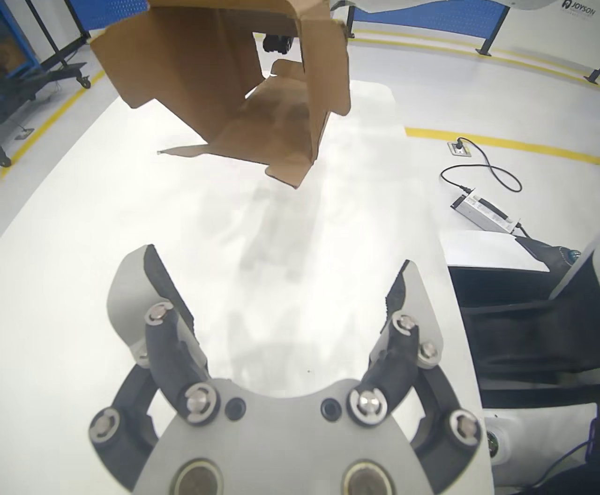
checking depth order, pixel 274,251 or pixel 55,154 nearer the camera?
pixel 274,251
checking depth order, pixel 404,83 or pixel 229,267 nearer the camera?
pixel 229,267
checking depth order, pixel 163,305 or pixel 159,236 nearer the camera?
pixel 163,305
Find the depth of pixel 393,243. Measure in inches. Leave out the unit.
11.6
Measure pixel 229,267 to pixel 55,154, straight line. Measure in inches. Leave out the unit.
71.8
